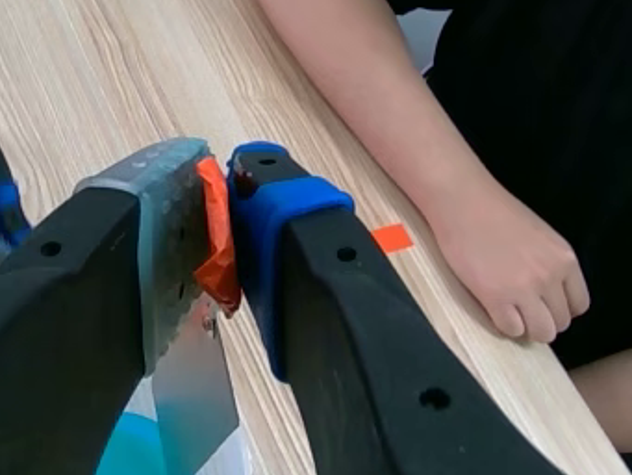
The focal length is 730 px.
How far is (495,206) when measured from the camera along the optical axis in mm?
530

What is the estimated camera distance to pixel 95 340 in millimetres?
92

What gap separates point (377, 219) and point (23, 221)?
0.317 meters

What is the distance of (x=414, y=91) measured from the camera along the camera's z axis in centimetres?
54.6

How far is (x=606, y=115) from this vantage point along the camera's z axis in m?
0.552

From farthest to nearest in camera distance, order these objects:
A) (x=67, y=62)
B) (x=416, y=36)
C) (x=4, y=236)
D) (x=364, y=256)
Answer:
(x=416, y=36) > (x=67, y=62) > (x=4, y=236) > (x=364, y=256)

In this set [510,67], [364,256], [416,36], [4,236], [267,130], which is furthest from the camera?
[416,36]

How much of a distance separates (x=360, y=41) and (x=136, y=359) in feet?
1.562

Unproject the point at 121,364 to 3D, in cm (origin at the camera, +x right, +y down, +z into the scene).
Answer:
(-2.7, 1.7, 10.2)

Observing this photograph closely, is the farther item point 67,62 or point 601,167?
point 601,167

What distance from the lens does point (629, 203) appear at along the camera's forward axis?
572 mm

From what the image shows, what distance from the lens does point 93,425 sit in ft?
0.319

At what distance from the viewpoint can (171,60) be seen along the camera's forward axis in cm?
54.1

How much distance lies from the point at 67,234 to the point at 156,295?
22 millimetres

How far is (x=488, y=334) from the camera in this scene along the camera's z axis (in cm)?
52.8

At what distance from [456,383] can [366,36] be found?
509 mm

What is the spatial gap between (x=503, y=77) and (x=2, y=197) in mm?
445

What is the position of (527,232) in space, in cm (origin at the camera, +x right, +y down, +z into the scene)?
(14.9, -0.4, 52.3)

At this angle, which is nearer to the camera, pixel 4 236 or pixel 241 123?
pixel 4 236

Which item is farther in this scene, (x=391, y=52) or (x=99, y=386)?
(x=391, y=52)

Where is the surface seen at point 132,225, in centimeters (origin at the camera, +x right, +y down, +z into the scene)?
(-2.5, -0.2, 9.8)

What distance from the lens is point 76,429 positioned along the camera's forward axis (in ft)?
0.301

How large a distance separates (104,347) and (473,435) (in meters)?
0.051
